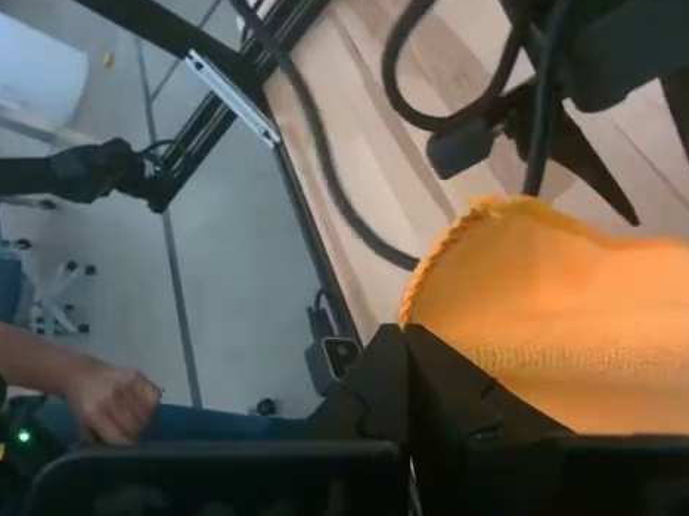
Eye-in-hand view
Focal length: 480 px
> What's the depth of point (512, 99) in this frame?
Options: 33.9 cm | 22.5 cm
22.5 cm
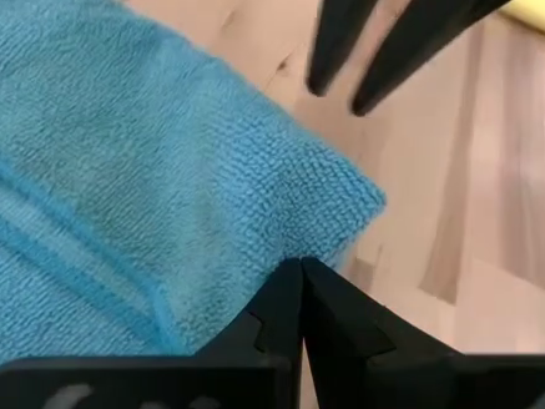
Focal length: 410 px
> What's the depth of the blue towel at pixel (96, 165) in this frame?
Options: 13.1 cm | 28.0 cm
13.1 cm
